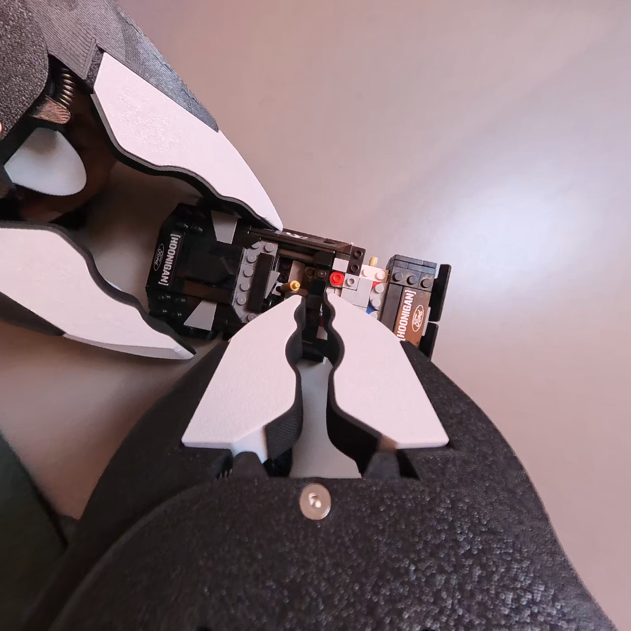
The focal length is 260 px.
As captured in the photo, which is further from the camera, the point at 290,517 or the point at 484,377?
the point at 484,377

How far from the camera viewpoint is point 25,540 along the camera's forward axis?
153 mm

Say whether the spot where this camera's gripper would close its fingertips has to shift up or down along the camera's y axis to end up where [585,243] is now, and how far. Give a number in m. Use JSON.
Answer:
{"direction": "up", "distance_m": 0.040}

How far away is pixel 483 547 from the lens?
0.144 ft

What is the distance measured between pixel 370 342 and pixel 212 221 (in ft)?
0.361

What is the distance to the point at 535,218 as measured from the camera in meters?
0.175

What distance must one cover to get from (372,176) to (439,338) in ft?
0.377

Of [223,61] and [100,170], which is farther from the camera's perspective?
[223,61]

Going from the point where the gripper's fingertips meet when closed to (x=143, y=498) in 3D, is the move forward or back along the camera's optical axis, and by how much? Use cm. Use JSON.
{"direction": "back", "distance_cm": 9.1}

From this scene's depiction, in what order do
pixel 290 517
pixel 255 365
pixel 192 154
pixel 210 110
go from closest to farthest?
pixel 290 517 → pixel 255 365 → pixel 192 154 → pixel 210 110

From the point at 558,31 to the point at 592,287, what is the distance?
0.563 feet

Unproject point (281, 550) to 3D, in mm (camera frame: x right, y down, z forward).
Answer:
(-6, 39, 43)

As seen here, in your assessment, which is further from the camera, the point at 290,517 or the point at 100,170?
the point at 100,170

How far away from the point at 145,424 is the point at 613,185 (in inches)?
11.31

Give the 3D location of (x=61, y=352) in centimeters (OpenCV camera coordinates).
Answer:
(-16.2, 2.4, 16.9)

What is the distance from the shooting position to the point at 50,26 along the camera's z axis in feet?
0.265

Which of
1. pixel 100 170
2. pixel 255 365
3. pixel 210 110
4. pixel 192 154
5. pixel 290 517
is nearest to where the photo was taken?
pixel 290 517

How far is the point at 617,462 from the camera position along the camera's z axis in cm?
17.3

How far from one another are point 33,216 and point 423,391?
18.7 centimetres

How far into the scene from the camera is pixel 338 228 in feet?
0.569

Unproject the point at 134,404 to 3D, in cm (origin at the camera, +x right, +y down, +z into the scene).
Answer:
(-11.6, 5.7, 17.0)

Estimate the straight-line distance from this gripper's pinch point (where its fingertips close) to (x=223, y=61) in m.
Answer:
0.171

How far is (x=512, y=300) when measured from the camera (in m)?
0.174

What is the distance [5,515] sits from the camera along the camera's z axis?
152 millimetres

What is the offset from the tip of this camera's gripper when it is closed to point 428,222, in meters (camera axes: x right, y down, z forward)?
(0.074, -0.053, 0.030)

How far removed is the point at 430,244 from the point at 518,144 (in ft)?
0.291

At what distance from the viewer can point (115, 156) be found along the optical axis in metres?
0.104
